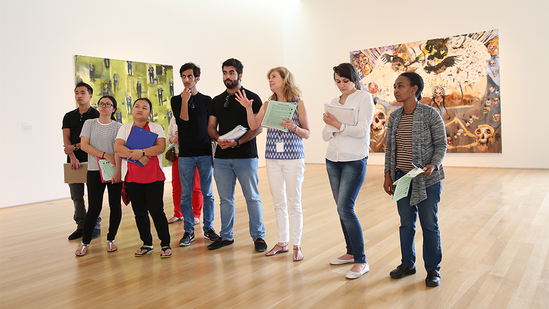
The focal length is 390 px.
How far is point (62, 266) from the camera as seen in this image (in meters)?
3.45

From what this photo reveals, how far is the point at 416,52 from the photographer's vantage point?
9.78m

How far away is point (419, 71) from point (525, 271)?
7673mm

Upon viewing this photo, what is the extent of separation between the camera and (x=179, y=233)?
14.4 ft

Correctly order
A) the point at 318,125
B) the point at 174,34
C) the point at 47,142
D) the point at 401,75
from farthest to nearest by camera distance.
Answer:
the point at 318,125 > the point at 174,34 > the point at 47,142 > the point at 401,75

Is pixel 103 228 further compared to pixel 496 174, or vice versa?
pixel 496 174

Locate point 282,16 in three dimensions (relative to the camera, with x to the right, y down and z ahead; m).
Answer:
(0.26, -4.29, 12.23)

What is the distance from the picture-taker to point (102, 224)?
4945 mm

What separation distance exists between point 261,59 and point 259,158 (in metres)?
2.85

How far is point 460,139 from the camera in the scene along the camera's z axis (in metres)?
9.35

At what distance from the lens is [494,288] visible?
261cm

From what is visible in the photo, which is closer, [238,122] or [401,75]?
[401,75]

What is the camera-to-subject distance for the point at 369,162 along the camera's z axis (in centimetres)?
1088

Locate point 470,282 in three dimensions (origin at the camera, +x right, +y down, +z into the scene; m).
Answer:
(1.35, 0.88, 2.71)

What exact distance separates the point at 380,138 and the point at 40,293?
9.07m

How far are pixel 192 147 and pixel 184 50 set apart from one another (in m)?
5.85

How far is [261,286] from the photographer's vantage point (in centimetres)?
280

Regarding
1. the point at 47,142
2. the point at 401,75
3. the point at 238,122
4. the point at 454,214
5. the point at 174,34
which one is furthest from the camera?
the point at 174,34

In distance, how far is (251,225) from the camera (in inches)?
146

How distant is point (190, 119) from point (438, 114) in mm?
2324

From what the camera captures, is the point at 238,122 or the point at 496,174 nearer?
the point at 238,122

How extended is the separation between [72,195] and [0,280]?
151 centimetres

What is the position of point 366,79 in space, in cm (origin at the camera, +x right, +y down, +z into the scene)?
(250, -205, 1072)
